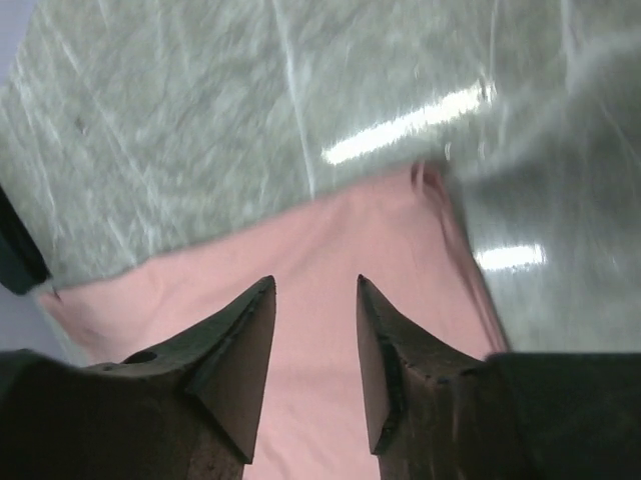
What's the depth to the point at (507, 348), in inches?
approx. 7 in
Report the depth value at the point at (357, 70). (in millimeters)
approx. 170 mm
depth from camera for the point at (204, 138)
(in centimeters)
approx. 25 cm
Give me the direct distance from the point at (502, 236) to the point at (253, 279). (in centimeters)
approx. 17 cm
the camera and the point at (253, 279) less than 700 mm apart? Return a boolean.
true
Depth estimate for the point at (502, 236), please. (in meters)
approx. 0.16 m
